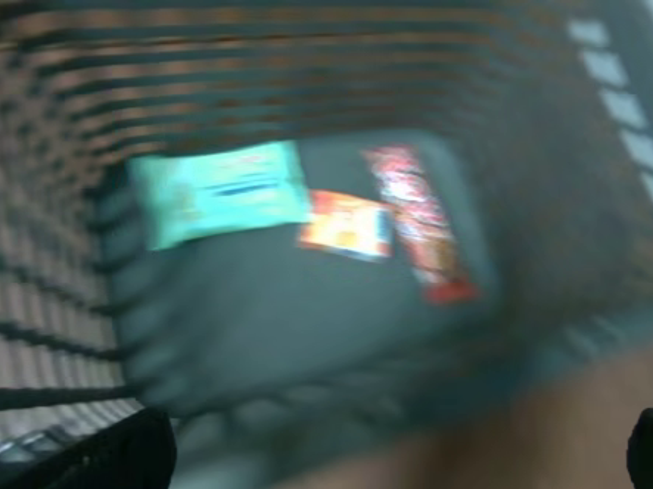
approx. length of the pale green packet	0.140 m
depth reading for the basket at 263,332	0.415 m
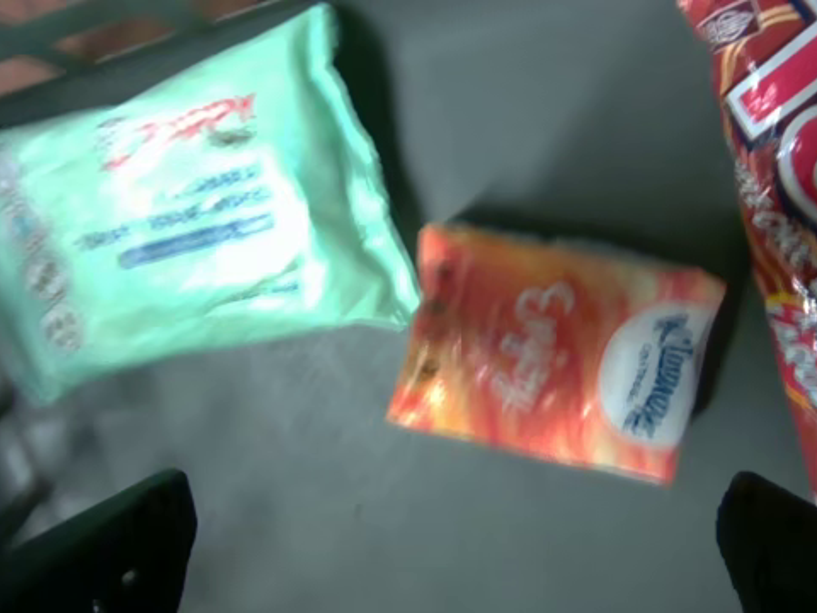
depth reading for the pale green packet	0.150 m
